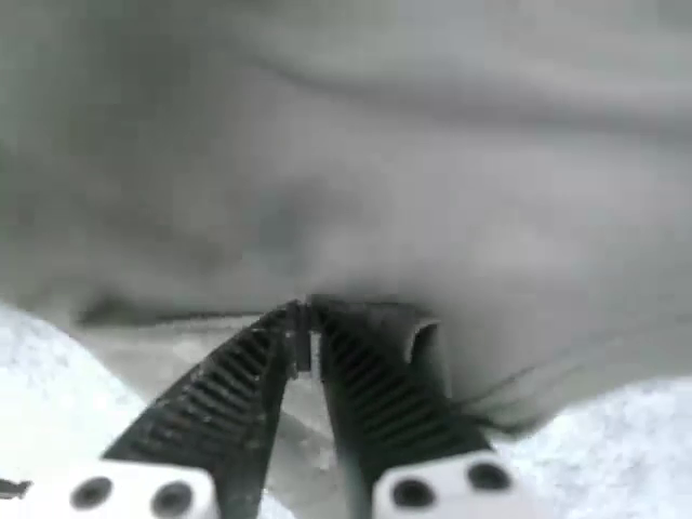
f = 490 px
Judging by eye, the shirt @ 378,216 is 126 millimetres from the camera.
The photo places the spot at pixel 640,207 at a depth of 117 millimetres.
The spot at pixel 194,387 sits 98 millimetres from the camera.
